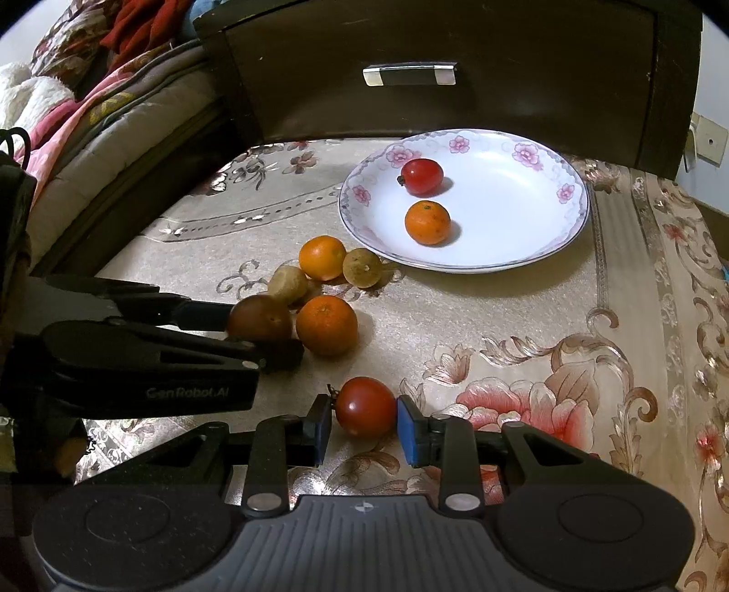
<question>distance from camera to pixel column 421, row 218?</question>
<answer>~20.8 centimetres</answer>
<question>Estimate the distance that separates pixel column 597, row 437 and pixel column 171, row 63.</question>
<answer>~56.0 centimetres</answer>
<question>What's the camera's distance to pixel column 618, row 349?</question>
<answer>~15.1 centimetres</answer>
